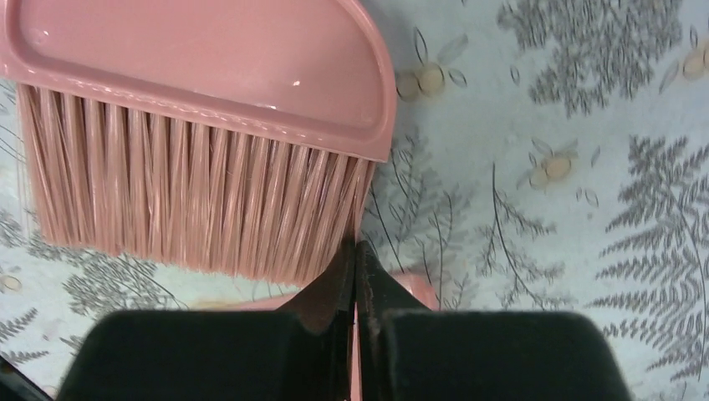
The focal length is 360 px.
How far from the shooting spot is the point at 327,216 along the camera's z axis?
13.8cm

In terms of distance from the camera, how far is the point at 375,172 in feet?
0.448

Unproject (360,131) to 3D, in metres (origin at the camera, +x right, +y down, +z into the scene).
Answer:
(0.001, -0.025, 0.124)

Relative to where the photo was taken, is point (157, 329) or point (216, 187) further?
point (216, 187)

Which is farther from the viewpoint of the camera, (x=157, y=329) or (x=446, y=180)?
(x=446, y=180)

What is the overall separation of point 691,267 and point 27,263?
0.291 m

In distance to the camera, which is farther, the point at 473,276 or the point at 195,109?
the point at 473,276

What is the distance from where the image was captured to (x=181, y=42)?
0.111 metres

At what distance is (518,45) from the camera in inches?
4.61

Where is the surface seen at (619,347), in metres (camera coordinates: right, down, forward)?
(0.135, 0.074, 0.185)

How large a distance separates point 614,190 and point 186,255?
0.172 metres

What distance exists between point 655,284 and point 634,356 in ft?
0.163

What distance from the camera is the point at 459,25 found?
0.114 metres

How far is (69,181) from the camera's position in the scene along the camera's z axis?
0.128 metres

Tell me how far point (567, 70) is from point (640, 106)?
32 mm

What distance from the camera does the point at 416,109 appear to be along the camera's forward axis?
4.95 inches

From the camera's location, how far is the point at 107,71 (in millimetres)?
113

